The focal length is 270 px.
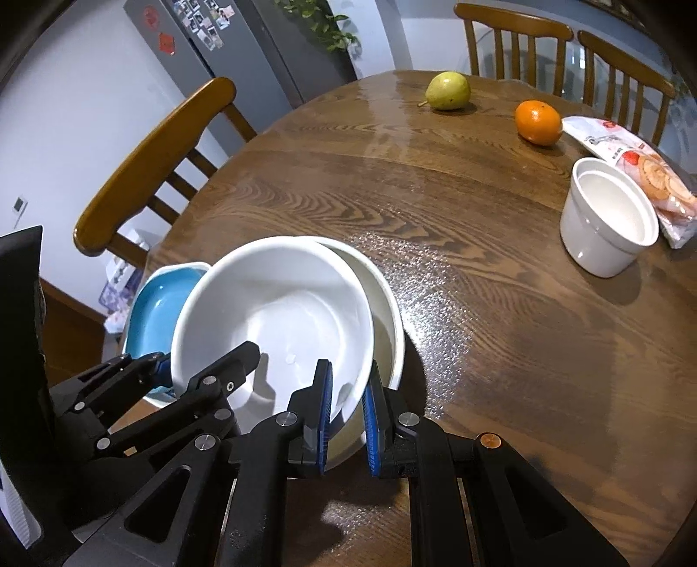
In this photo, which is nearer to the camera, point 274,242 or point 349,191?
point 274,242

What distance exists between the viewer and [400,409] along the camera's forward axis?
0.282 feet

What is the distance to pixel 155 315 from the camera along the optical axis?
252mm

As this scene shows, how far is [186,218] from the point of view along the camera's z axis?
1.165ft

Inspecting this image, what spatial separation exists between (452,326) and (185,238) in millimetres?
354

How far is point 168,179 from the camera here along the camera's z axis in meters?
0.413

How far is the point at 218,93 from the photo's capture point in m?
0.387

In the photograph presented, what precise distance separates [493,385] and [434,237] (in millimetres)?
124

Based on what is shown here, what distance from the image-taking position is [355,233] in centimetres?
23.3

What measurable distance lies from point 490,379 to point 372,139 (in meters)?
0.295

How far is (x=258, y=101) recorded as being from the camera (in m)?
0.946

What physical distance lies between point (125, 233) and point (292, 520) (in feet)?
5.932

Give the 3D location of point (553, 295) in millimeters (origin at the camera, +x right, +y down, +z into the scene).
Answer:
(155, -3, 157)

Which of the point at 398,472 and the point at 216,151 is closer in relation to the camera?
the point at 398,472

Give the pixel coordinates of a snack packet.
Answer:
(632, 162)

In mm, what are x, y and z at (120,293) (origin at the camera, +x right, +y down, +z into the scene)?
(-1371, -33, 1216)

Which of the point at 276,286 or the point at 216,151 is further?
the point at 216,151

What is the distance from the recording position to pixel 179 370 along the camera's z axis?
0.432ft
